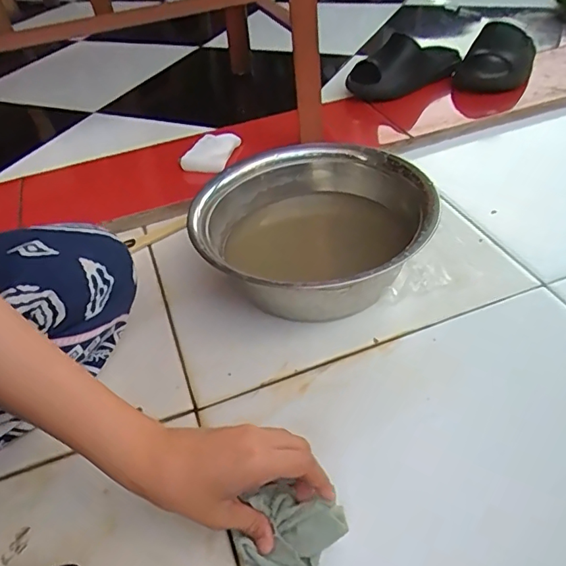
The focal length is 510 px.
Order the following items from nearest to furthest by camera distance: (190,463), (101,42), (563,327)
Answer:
(190,463)
(563,327)
(101,42)

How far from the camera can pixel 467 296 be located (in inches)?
21.97

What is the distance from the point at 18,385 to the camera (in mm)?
317

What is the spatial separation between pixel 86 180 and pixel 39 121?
252 mm

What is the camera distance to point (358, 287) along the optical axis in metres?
0.51

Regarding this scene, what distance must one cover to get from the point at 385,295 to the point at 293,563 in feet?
0.99

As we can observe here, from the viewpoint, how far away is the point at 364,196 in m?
0.65

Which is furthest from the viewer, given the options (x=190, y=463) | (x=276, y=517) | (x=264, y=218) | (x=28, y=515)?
(x=264, y=218)

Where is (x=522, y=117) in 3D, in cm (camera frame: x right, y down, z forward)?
(41.2, -28.5, 88.0)

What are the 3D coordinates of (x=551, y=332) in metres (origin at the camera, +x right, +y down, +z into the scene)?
(0.269, 0.050, 0.513)

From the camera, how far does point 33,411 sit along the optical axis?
1.062 feet

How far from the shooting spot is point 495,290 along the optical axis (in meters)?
0.56

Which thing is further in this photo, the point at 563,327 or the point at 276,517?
the point at 563,327

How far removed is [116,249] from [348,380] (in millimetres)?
266

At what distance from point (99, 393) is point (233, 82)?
54.19 inches

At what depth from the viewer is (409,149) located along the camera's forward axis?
85.6 cm

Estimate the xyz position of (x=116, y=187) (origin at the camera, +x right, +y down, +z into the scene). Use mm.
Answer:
(-540, -309, 1663)

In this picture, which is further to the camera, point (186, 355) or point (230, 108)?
point (230, 108)

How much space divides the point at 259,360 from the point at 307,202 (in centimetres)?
26.4

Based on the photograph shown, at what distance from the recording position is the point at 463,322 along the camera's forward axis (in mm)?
538

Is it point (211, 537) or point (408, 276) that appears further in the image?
point (408, 276)

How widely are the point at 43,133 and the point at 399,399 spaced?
139.1cm

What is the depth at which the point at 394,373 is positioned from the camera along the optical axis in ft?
1.65
